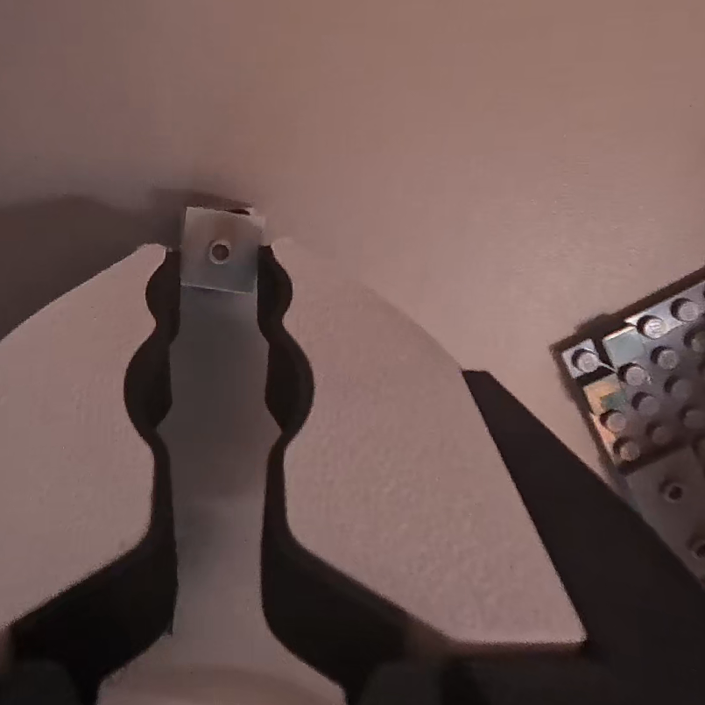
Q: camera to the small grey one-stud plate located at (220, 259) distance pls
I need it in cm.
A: 14.3 centimetres from the camera.
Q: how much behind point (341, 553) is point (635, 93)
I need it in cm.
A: It's 9.0 centimetres deeper.
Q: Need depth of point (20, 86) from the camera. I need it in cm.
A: I'd say 13.7 centimetres.
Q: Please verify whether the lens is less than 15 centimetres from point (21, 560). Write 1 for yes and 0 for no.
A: 1
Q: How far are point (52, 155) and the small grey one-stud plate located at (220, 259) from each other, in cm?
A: Roughly 4.5 centimetres.
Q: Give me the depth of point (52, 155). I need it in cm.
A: It's roughly 14.2 centimetres from the lens.
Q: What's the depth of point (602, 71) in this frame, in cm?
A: Approximately 16.1 centimetres.
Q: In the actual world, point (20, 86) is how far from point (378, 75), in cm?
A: It's about 7.7 centimetres.
